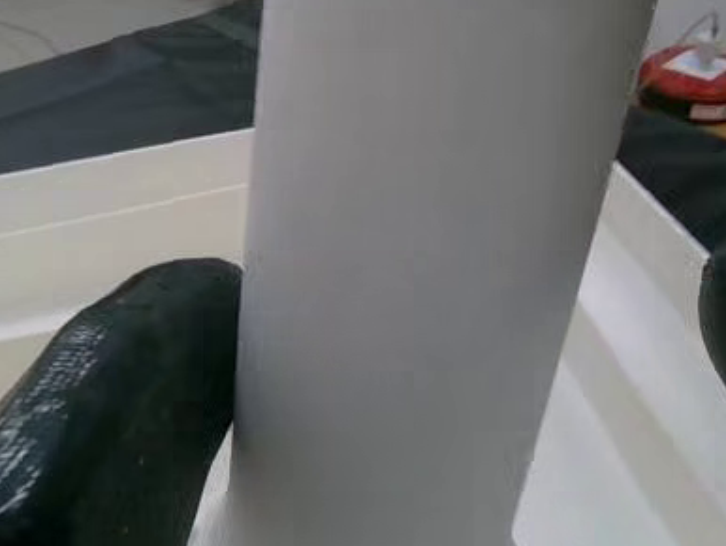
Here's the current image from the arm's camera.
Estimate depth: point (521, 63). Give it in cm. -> About 6.7 centimeters
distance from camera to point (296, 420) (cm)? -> About 8.5 centimeters
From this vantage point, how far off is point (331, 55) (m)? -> About 0.071 meters
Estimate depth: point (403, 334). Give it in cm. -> About 7.8 centimeters
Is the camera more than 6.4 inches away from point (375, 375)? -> No
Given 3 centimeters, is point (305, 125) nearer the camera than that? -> No
